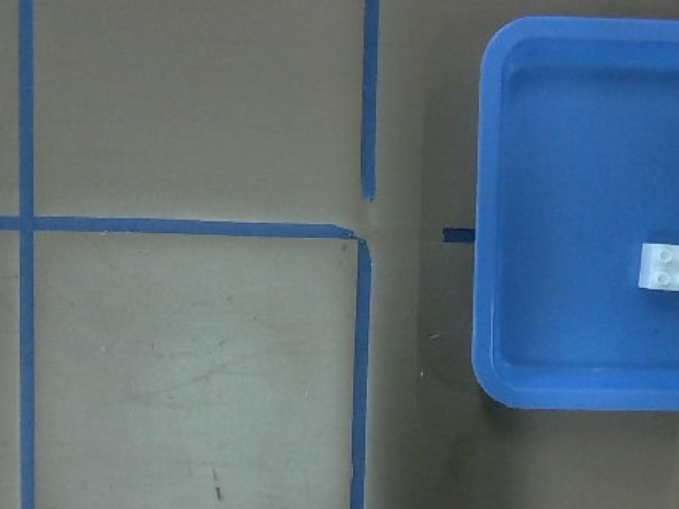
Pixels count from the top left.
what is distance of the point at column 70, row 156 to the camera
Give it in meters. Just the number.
0.516
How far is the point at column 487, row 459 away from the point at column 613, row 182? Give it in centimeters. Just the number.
22.3
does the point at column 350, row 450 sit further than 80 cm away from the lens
no
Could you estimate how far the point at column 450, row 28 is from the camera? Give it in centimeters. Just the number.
50.2
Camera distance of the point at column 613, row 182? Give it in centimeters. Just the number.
49.9
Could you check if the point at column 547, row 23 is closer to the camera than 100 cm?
yes
